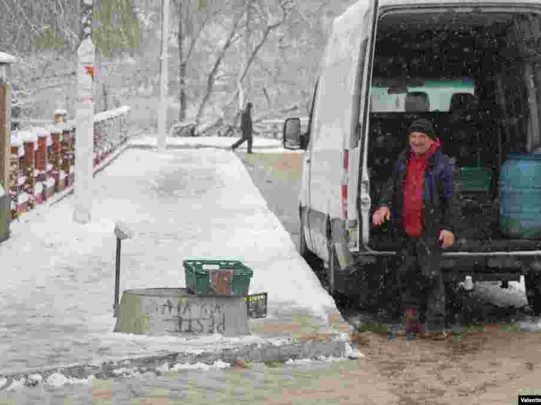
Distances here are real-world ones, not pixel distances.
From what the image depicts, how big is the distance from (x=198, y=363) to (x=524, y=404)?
198 centimetres

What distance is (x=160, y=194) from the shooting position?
22.8 m

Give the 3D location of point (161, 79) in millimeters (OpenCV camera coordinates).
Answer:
(-3598, -4090, 46564)

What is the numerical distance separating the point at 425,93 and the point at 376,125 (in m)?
0.59

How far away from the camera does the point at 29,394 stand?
296 inches

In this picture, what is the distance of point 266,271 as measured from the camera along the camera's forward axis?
41.7ft

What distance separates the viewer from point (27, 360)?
26.7ft

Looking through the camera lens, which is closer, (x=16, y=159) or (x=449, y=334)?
(x=449, y=334)

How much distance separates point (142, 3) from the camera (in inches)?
2766

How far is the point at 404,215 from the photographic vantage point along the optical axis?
10.1 metres

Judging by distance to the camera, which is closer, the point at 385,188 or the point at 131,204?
the point at 385,188

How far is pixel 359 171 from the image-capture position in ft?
32.8

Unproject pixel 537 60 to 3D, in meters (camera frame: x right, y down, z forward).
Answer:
(2.11, -1.13, 11.11)

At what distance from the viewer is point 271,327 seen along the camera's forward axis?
943 centimetres

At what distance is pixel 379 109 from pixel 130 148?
32565 mm

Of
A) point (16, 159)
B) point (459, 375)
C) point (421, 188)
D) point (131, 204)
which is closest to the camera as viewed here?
point (459, 375)

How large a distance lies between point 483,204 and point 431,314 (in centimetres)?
158

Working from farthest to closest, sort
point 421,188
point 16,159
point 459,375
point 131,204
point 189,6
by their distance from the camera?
point 189,6
point 131,204
point 16,159
point 421,188
point 459,375

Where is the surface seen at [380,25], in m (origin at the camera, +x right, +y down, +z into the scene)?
(0.98, -1.57, 12.42)

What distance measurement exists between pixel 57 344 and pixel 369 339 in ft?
7.67

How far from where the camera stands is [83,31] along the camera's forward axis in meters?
17.2

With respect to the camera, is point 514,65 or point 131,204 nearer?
point 514,65

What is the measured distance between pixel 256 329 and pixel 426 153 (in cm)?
183
